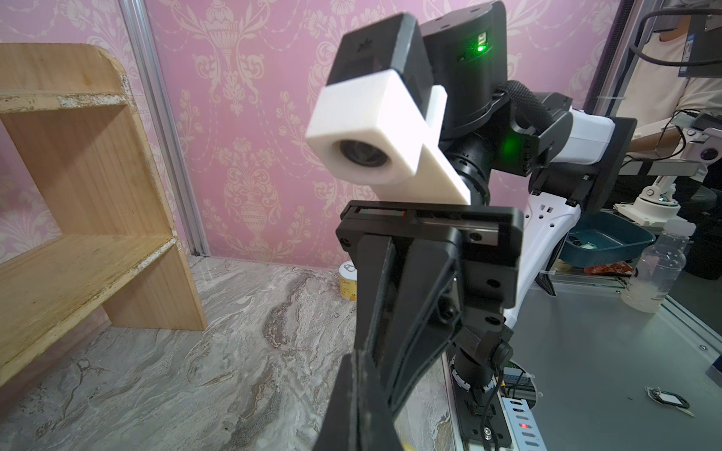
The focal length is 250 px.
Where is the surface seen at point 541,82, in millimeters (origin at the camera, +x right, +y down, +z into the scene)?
(383, -270, 527)

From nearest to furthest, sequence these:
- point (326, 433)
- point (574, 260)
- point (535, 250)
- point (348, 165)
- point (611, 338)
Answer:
point (326, 433) < point (348, 165) < point (535, 250) < point (611, 338) < point (574, 260)

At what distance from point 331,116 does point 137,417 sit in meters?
0.559

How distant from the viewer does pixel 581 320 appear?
569 millimetres

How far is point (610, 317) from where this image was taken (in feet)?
1.896

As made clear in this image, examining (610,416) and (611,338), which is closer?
(610,416)

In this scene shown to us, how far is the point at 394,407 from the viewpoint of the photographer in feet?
0.359

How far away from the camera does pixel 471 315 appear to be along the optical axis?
0.145 metres

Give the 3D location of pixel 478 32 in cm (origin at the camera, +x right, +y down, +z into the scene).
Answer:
(6.7, -9.8, 14.1)

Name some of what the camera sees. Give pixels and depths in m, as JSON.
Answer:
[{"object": "small white-and-yellow tub", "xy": [348, 281], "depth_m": 0.598}]

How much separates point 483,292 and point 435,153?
83mm

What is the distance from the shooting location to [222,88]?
0.626m

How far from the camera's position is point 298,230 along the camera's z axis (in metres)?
0.765

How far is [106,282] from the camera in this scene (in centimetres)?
33.8

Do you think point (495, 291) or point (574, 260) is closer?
point (495, 291)

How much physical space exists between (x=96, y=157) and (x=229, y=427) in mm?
436

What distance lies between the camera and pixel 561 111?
0.211m

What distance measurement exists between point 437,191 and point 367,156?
51 mm
